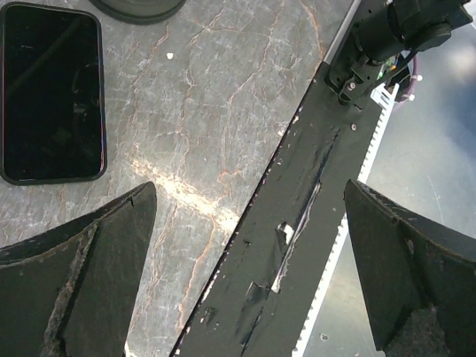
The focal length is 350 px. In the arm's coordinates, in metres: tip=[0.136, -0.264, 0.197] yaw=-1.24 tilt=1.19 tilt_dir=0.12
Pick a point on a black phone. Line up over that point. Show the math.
Black phone: pixel (50, 59)
Where the gripper would land: (156, 214)
Gap right in the image ≈ -0.099 m
Gap up in the image ≈ 0.123 m
Image right, in the arm's axes = (cos(yaw), sin(yaw)) = (cos(-1.24), sin(-1.24)) = (0.325, -0.946)
Image up, in the arm's axes = (-sin(yaw), cos(yaw)) = (0.946, 0.325)
Move = gap right × image right + gap up × image up = -0.099 × (0.325, -0.946) + 0.123 × (0.946, 0.325) = (0.084, 0.134) m
New position = tip + move = (0.136, -0.264) + (0.084, 0.134) = (0.220, -0.130) m
Distance to move = √(0.084² + 0.134²) = 0.158 m
Lined up before moving (within 0.02 m)? 0.158 ≥ 0.02, so no
